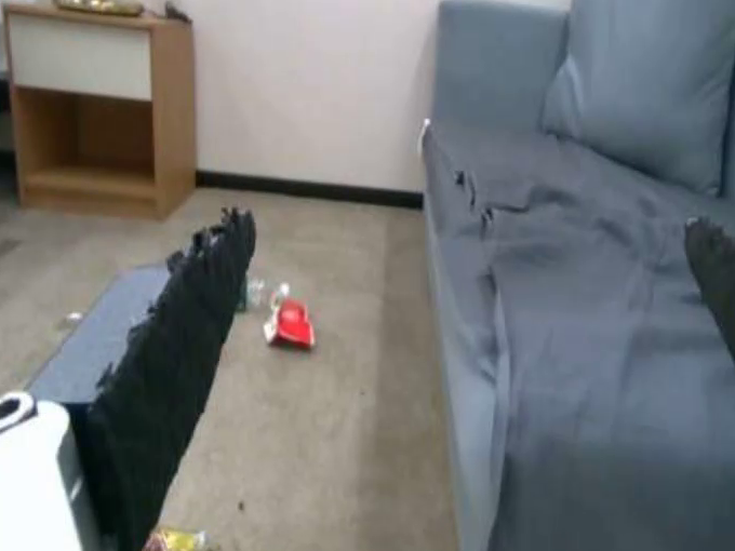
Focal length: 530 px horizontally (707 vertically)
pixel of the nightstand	(103, 112)
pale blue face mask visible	no
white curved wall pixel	not in view
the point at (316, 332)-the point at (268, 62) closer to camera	the point at (316, 332)
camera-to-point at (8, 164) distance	2.0 metres
